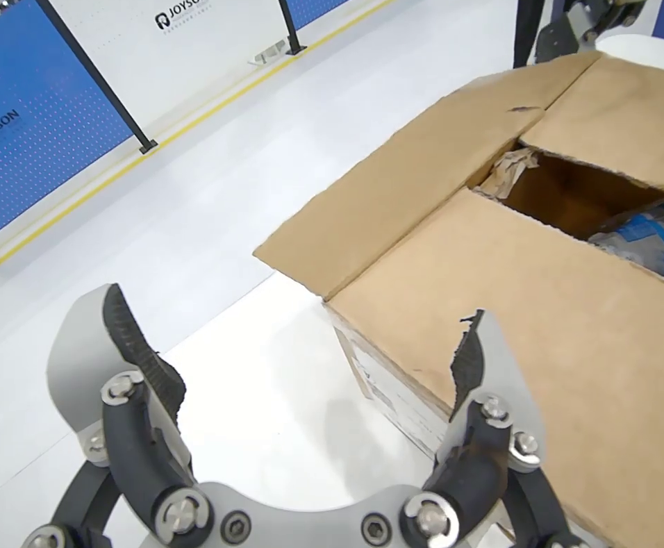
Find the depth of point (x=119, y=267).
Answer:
5.3 feet
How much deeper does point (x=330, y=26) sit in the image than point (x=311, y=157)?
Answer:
3.5 feet
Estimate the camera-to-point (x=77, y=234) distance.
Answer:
6.3 feet
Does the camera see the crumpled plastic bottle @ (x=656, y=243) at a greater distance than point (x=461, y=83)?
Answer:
no
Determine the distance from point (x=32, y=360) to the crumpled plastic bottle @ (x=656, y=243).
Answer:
6.6 feet
